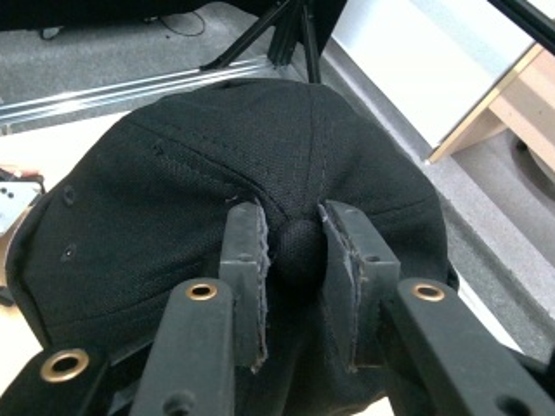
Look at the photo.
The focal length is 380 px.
**Quick one: depth of the top button near [297, 248] (centimeters)? Just the number.**
10

**For this image, is point [94, 304] less than 8.3 centimetres away from the camera? (yes/no)**
no

**Order the cap near [179, 208] and point [182, 59] by distance to the camera: which is closest?**
cap near [179, 208]

**closest to cam between point [302, 203] and point [394, 267]?**
point [394, 267]

**Is the distance from the camera to point [359, 283] smaller than the distance from the camera to point [332, 217]? (yes/no)**
yes

**I'd like to know the distance between the cap near [179, 208] and point [302, 203]. (Unit: centimeters) Just the number.**
4

**distance point [394, 267] and point [182, 59]
(Unit: centimeters) Just the number.**
170

**Give me the depth of point [290, 344]. (Unit: centimeters) Just the number.**
11

